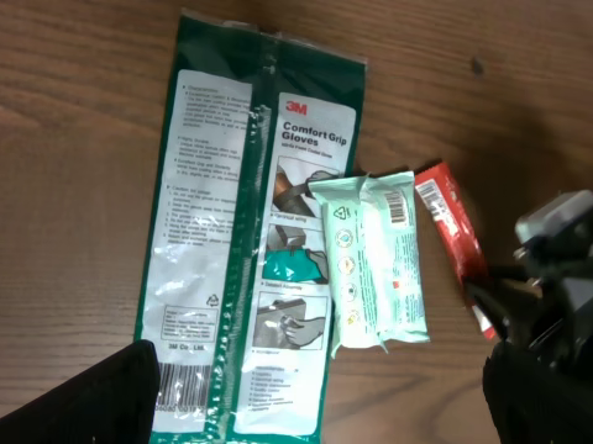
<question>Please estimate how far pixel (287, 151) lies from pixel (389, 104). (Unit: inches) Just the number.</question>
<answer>3.8</answer>
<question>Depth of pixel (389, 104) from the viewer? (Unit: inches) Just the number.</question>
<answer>12.4</answer>
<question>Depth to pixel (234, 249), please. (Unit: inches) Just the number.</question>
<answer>10.9</answer>
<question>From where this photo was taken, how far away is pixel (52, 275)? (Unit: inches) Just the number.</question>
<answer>10.4</answer>
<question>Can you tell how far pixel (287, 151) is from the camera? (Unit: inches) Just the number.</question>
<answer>11.1</answer>
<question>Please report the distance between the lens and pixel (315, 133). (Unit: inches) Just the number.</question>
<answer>11.3</answer>
